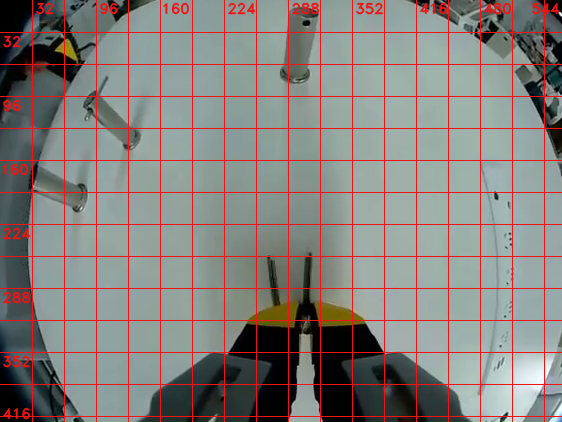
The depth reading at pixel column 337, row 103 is 15.6 centimetres.
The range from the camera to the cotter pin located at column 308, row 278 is 12.9 centimetres.
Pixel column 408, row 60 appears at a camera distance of 17.7 centimetres.
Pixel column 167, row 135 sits 14.7 centimetres from the camera.
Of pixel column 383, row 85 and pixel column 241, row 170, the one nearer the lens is pixel column 241, row 170.
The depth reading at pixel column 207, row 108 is 15.3 centimetres.
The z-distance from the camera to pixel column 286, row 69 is 15.1 centimetres.
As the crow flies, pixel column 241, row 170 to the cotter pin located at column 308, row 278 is 8.4 centimetres.
